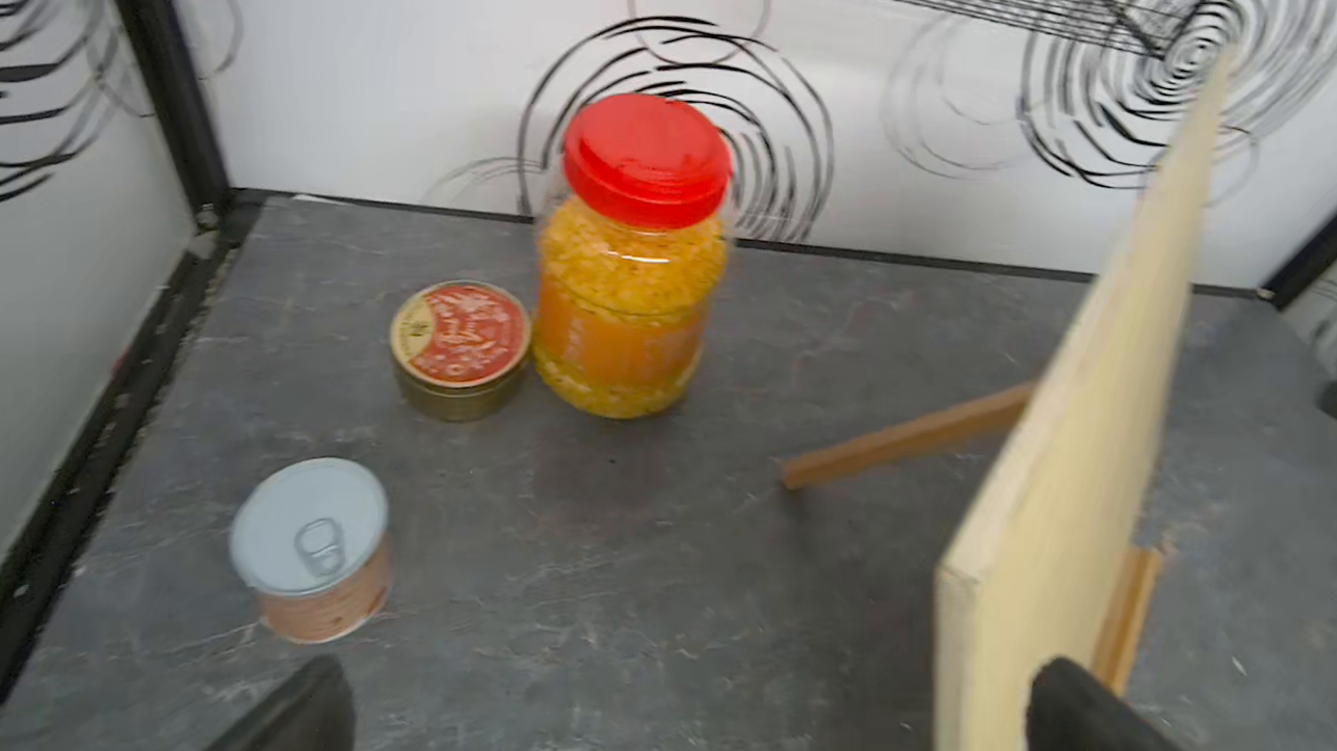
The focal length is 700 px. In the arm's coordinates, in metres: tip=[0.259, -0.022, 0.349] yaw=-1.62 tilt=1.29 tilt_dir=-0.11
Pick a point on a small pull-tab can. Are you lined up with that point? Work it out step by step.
Small pull-tab can: at (313, 551)
Spot straight below the gripper: below the picture
Offset right in the picture ≈ -0.146 m
Offset up in the picture ≈ 0.146 m
Picture right, in the arm's axes = (cos(yaw), sin(yaw)) = (cos(-1.62), sin(-1.62)) = (-0.049, -0.999)
Picture up, in the arm's axes = (-sin(yaw), cos(yaw)) = (0.999, -0.049)
Move = offset right · picture right + offset up · picture up = -0.146 · (-0.049, -0.999) + 0.146 · (0.999, -0.049) = (0.153, 0.139) m
Target = tip + move = (0.259, -0.022) + (0.153, 0.139) = (0.412, 0.117) m
Length of the move = √(0.153² + 0.139²) = 0.207 m
Lined up (within 0.02 m)? 0.207 ≥ 0.02, so no
